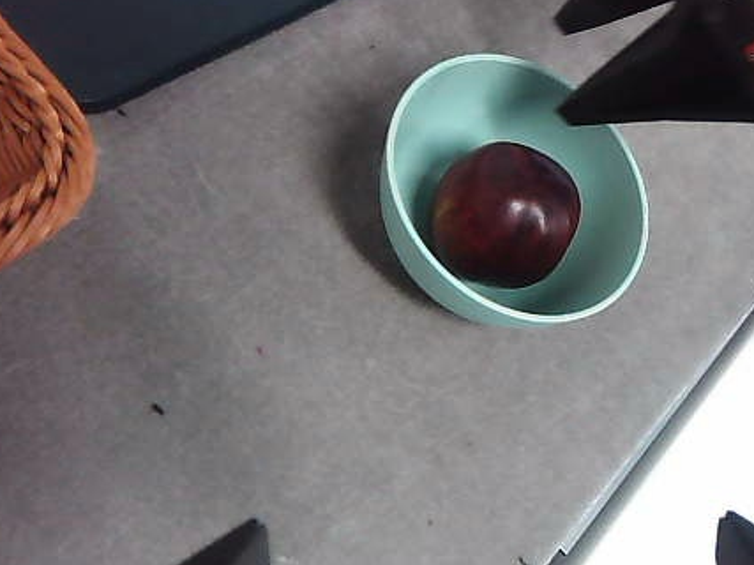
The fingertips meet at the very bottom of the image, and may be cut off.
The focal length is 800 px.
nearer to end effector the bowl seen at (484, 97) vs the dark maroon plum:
the dark maroon plum
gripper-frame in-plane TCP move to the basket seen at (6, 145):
156 millimetres to the left, 41 millimetres up
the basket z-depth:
255 millimetres
